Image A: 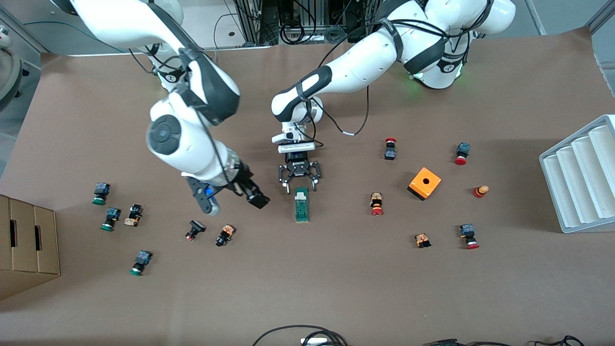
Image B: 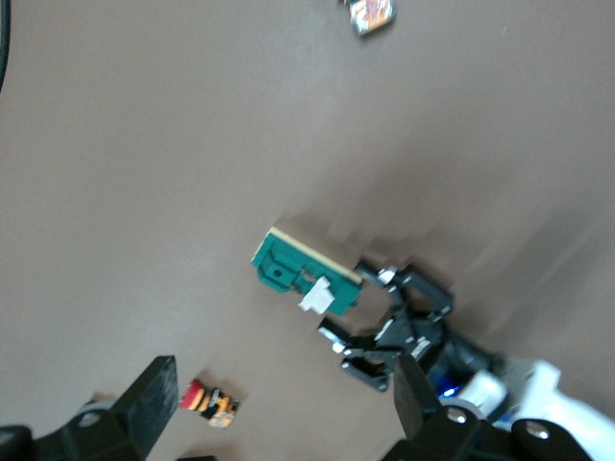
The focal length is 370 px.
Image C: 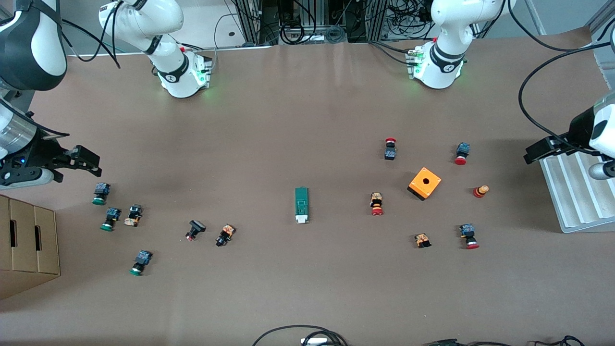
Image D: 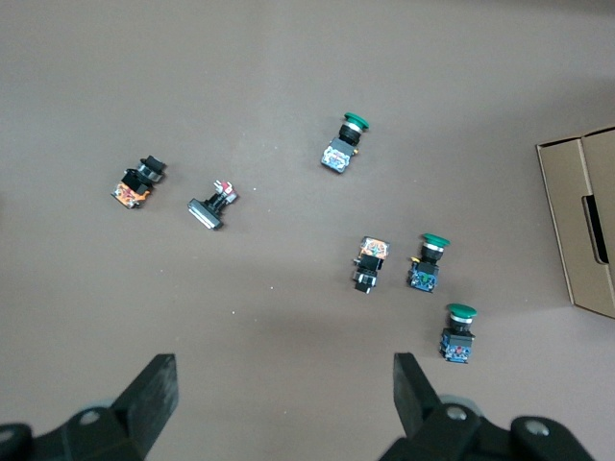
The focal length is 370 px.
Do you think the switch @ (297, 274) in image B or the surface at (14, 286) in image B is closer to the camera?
The switch @ (297, 274) in image B

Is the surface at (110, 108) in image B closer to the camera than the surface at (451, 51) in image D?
Yes

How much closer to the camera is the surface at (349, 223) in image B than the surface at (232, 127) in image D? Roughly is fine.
0.13 metres

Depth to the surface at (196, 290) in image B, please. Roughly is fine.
0.46 metres

